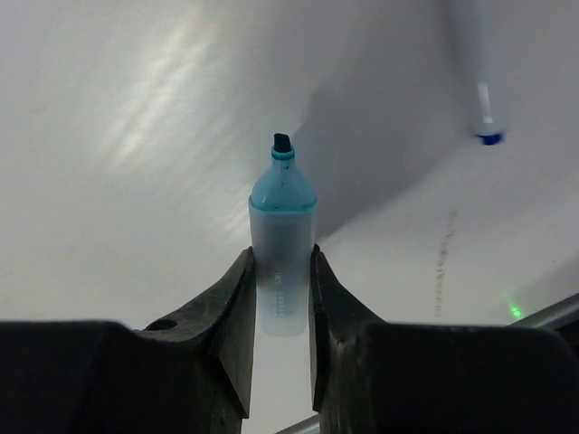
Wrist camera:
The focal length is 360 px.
Give me the range from the camera to the spot at (74,117).
13.3 cm
Give me the range from the camera to the spot at (138,36).
11.5 cm
Give me the range from the camera to the spot at (290,252).
13.0 cm
